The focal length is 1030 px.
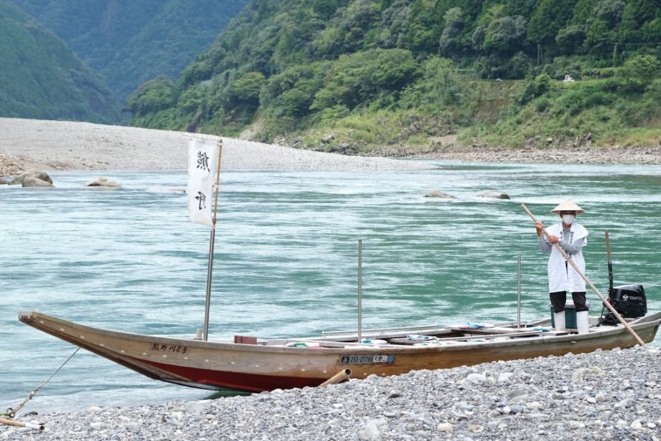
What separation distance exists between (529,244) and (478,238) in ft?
6.33

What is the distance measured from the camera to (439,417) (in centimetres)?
915

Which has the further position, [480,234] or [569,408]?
[480,234]

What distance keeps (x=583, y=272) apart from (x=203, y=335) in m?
4.98

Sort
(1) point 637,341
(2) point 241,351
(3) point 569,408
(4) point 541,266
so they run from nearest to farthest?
(3) point 569,408
(2) point 241,351
(1) point 637,341
(4) point 541,266

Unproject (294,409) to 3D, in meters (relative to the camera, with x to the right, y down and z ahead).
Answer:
(-0.34, 1.82, 9.92)

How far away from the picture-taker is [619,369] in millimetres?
10974

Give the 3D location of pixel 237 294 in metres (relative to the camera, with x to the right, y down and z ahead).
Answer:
(-1.86, 1.47, 20.57)

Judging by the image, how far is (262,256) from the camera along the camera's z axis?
86.3 feet

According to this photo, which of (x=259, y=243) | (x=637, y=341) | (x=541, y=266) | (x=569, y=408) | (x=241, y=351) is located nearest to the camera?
(x=569, y=408)

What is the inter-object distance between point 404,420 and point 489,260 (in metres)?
16.5

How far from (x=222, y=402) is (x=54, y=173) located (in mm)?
56020

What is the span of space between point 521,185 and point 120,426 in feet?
158

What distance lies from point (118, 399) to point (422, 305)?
7919mm

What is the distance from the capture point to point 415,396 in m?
10.0

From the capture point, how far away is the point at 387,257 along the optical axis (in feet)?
85.2

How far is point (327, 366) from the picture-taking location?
11.4 m

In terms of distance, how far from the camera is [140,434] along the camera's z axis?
904cm

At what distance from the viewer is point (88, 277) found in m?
22.4

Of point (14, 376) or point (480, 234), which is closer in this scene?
point (14, 376)

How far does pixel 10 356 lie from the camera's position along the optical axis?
1488cm

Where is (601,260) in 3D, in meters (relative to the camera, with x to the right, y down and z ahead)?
(6.77, 0.99, 25.57)

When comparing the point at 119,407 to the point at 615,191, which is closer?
the point at 119,407
